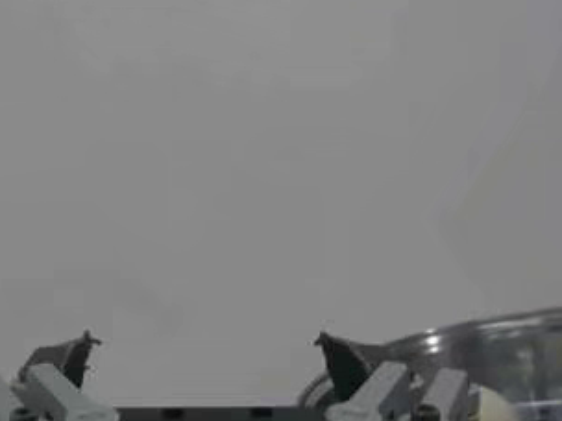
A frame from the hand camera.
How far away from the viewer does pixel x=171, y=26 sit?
around 22.9 in
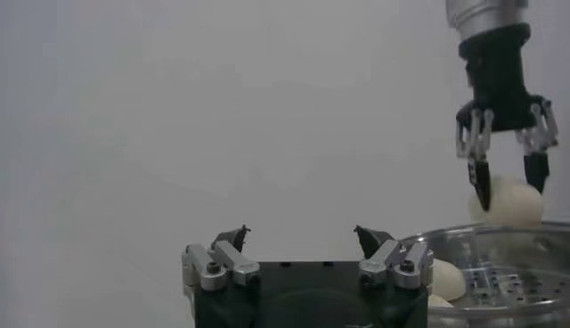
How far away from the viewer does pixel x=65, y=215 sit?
around 23.4 in
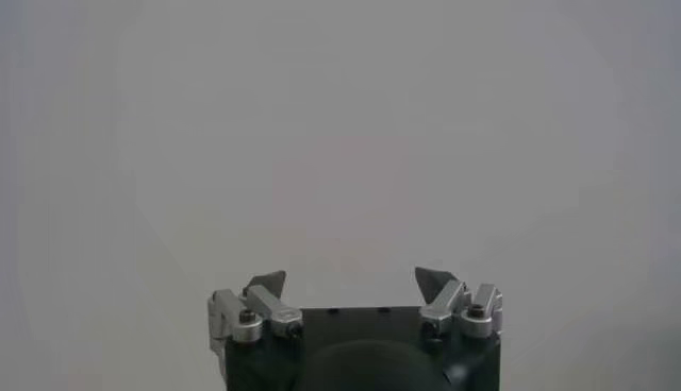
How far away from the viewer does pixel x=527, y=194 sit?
around 17.8 in
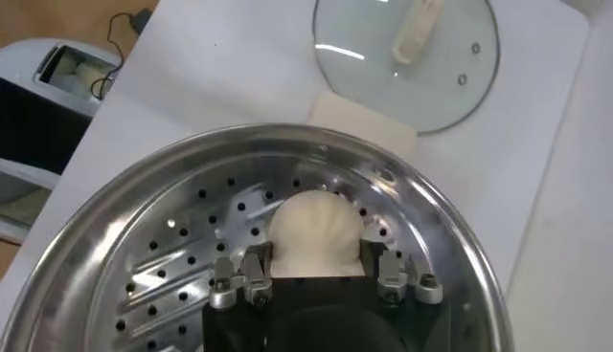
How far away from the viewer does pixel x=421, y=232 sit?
around 10.7 in
